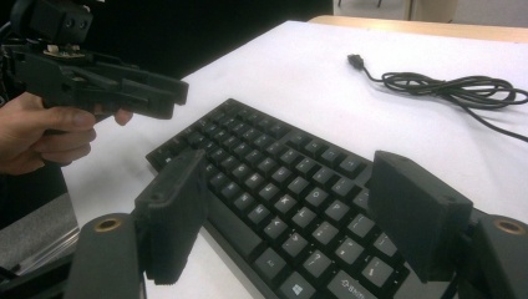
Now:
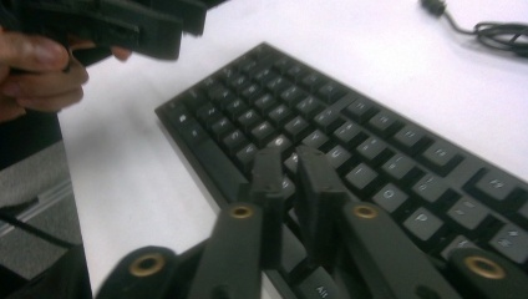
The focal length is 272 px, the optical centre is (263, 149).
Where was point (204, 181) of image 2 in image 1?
hidden
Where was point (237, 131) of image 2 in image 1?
[210, 165]
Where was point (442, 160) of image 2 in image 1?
[352, 167]
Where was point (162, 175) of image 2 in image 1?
hidden
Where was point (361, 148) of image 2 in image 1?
[299, 166]
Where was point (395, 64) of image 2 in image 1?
[329, 106]
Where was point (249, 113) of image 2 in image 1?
[219, 151]
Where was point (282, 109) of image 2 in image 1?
[243, 145]
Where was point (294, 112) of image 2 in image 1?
[252, 147]
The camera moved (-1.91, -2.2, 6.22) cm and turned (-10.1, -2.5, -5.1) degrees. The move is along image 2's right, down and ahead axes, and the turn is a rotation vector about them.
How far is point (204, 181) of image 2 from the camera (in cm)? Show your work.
In image 1: hidden, so can't triangulate
Estimated depth ≈ 18.1 cm
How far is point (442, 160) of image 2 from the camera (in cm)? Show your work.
In image 1: (352, 167)
Lens distortion: small
With the camera's turn undone = (352, 167) rotated by (10.1, 2.5, 5.1) degrees = (366, 127)
Shift in x = 366 − 442 = -76 px
Pixels from centre = 366 − 263 = 103 px
Depth = (focal length × move right − pixels from centre × move ahead) / shift = (272 × (-1.91) − 103 × 6.22) / (-76) = (-519.52 − 640.66) / (-76) = -1160.18 / (-76) = 15.3 cm
